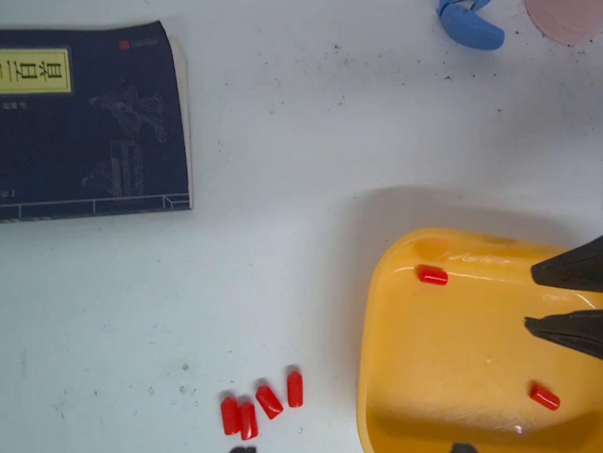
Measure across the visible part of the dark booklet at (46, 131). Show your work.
True size ≈ 13.3 cm
Edges: (39, 29), (52, 218)
Size in pixels = sqrt((52 - 39)^2 + (218 - 29)^2) = 189 px
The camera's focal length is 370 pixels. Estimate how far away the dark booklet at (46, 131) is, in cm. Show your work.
Depth = focal length * true size / size in pixels = 370 * 13.3 / 189 = 26.0 cm
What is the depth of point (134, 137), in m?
0.280
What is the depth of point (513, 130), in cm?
35.5
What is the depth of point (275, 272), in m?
0.296
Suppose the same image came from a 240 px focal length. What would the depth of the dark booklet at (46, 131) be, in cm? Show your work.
Depth = focal length * true size / size in pixels = 240 * 13.3 / 189 = 16.9 cm
